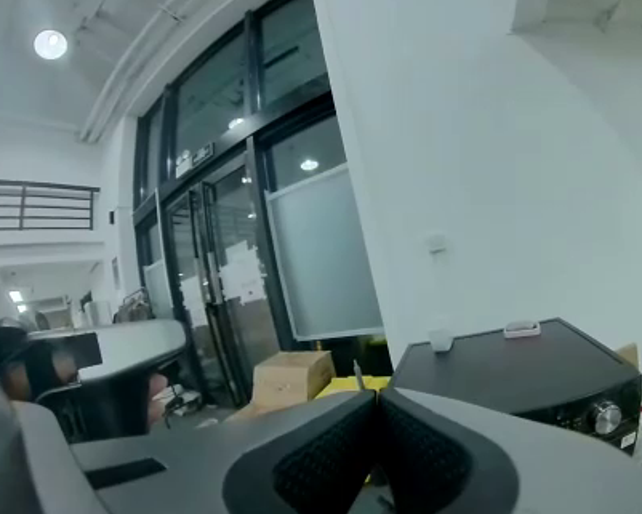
Prompt: How far away from the viewer does the surface at 172,143 sit, in feet? Roughly is fine. Use a full sentence.
Response: From the viewpoint of this photo, the surface at 172,143 is 9 feet away.

Prompt: I need to know: is the surface at 247,239 over 4.3 feet from the camera? Reply YES or NO.
Response: YES

Prompt: What is the distance between the camera and the surface at 170,210, in feet? Roughly is fine. Use a full sentence.
Response: The distance from the camera to the surface at 170,210 is 9 feet.

Prompt: How much distance separates the camera from the surface at 353,266, in feet? Roughly is fine. Use a full sentence.
Response: From the viewpoint of this photo, the surface at 353,266 is 6 feet away.

